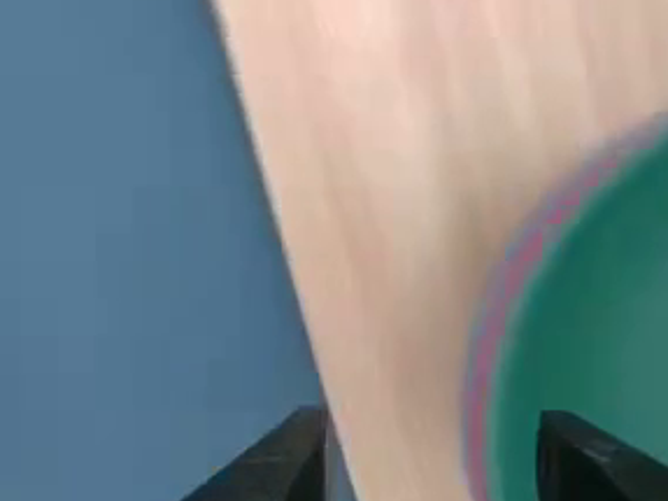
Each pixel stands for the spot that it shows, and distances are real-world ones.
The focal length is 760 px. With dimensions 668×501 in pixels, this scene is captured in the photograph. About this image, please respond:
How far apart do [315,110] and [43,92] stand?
0.340 ft

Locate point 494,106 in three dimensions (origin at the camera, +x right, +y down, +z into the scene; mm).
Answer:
(49, -43, 231)

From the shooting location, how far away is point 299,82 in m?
0.229

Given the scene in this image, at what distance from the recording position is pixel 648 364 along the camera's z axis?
0.170 metres

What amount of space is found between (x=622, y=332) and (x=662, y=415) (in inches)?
0.95

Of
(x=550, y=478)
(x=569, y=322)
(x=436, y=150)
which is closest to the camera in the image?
(x=550, y=478)

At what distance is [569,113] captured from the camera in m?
0.233

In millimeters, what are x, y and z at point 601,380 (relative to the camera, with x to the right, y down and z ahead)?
(61, 30, 167)

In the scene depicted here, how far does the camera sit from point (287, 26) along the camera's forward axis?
228 millimetres

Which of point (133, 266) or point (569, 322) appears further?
point (133, 266)

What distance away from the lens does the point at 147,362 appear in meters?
0.271

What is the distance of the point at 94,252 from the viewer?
27.0cm

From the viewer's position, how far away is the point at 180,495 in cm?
27.2

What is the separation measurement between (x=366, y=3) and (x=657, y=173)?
110 mm

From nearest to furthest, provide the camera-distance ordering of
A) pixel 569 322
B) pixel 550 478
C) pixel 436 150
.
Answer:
pixel 550 478
pixel 569 322
pixel 436 150

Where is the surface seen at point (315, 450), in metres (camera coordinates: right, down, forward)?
(-0.002, 0.024, 0.090)

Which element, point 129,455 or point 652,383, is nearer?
point 652,383

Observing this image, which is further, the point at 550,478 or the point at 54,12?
the point at 54,12

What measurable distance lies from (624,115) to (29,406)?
0.224m

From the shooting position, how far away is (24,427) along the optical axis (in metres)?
0.268

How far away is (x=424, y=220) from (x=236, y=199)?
76 mm

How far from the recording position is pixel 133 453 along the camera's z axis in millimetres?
271

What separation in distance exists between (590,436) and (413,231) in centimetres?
14.2
